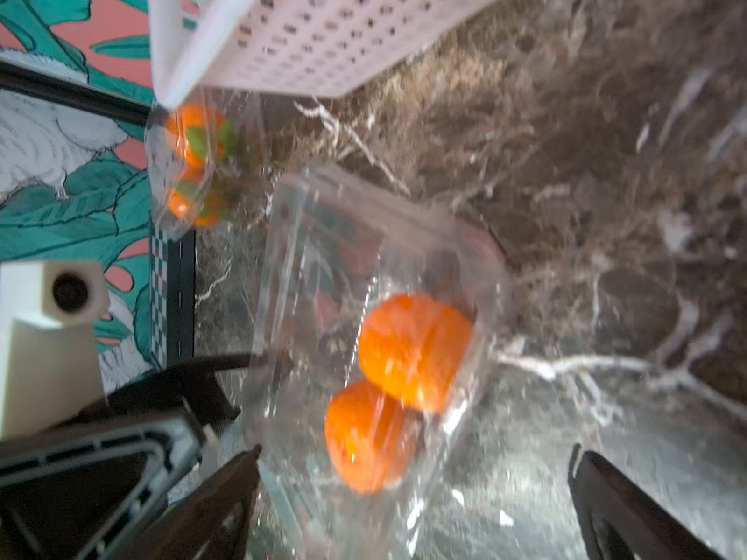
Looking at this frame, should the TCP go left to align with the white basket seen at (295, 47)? Yes
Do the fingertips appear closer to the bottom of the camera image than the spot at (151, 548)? No
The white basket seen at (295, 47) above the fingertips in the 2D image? Yes
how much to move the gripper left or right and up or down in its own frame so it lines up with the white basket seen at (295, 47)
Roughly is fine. 6 centimetres left; 12 centimetres up
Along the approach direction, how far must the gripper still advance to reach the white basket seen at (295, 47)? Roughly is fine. 12 centimetres
